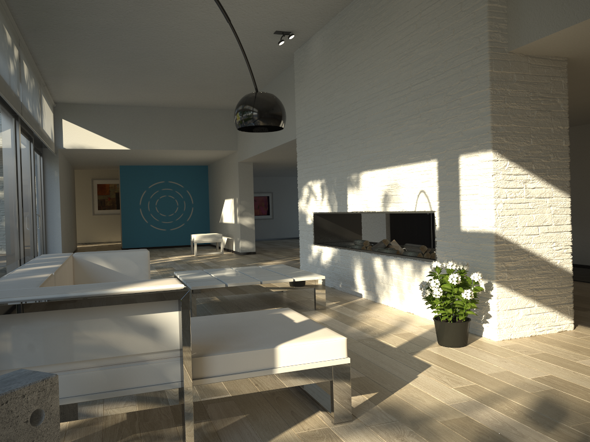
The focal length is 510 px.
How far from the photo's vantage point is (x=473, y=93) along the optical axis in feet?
11.7

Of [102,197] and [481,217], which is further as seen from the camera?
[102,197]

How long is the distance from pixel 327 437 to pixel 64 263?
1923 millimetres

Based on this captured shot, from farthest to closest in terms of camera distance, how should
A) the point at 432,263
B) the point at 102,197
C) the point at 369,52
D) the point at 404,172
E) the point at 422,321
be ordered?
the point at 102,197 → the point at 369,52 → the point at 404,172 → the point at 422,321 → the point at 432,263

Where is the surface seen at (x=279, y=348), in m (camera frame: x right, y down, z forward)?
(-0.07, 0.55, 2.11)

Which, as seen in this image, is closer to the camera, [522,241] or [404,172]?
[522,241]

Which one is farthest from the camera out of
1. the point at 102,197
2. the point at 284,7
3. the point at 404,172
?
the point at 102,197

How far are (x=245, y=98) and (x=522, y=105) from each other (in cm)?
201

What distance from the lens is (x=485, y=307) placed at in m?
3.52

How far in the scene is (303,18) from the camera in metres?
5.69

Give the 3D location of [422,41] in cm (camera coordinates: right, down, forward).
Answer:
(102, -139, 412)

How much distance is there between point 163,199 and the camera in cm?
1354

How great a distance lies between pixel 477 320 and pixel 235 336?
2.05 meters

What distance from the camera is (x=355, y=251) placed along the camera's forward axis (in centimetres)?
535

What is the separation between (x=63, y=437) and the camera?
2148 mm

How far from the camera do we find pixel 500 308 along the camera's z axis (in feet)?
11.3

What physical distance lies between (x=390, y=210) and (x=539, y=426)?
271cm

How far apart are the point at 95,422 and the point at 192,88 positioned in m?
7.19

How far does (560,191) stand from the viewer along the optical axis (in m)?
3.63

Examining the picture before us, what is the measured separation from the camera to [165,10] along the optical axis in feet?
17.5

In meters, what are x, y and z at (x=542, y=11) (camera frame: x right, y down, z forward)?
(1.54, -1.26, 3.18)

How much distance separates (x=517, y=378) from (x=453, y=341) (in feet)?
2.04

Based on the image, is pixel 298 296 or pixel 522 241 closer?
pixel 522 241
